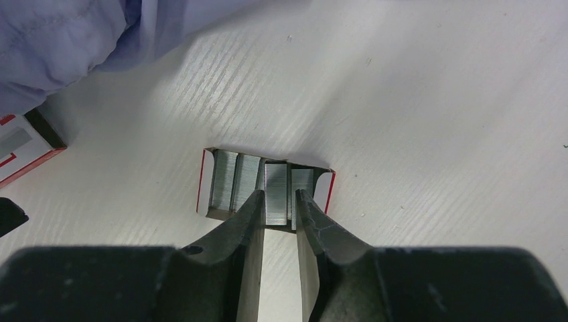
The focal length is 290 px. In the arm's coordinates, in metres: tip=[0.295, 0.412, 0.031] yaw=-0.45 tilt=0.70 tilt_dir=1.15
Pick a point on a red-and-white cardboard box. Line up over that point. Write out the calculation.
Red-and-white cardboard box: at (32, 143)
Spot straight below the gripper: (280, 188)
Offset right in the picture ≈ -0.135 m
Offset up in the picture ≈ 0.025 m
Picture right, in the arm's axes = (cos(yaw), sin(yaw)) = (cos(-0.45), sin(-0.45)) = (0.900, -0.435)
Picture up, in the arm's axes = (-sin(yaw), cos(yaw)) = (0.435, 0.900)
Move = offset right · picture right + offset up · picture up = -0.135 · (0.900, -0.435) + 0.025 · (0.435, 0.900) = (-0.111, 0.081) m
Goal = tip + move = (0.295, 0.412) + (-0.111, 0.081) = (0.184, 0.493) m
Distance to move = √((-0.111)² + 0.081²) = 0.137 m
Lined up before moving (within 0.02 m)? 0.137 ≥ 0.02, so no
